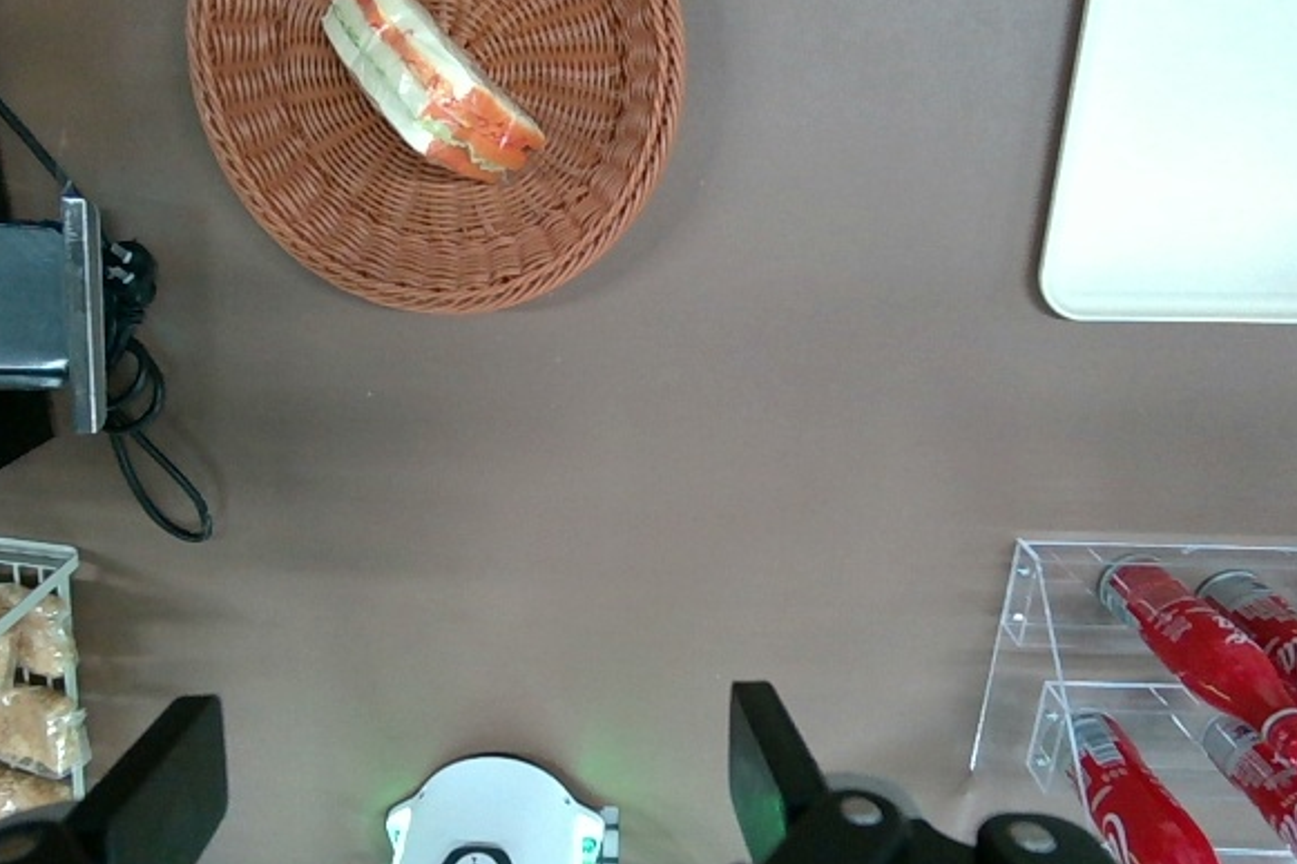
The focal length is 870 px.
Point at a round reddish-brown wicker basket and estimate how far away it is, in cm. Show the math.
Location: (286, 204)
Edge pixels: (190, 80), (681, 80)
Size in pixels = 681 − 190 = 491 px
Actual size ≈ 29.6 cm
Distance = focal length × actual size ÷ size in pixels = 870 × 29.6 ÷ 491 = 52.4 cm
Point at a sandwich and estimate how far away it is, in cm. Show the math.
Location: (431, 70)
Edge pixels: (382, 115), (454, 45)
Size in pixels = √((454 − 382)² + (115 − 45)²) = 100 px
Actual size ≈ 5.5 cm
Distance = focal length × actual size ÷ size in pixels = 870 × 5.5 ÷ 100 = 47.9 cm
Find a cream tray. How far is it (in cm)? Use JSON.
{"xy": [1204, 139], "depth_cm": 55.9}
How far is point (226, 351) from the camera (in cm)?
62.7
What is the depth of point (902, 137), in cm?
56.6
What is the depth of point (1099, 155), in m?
0.564
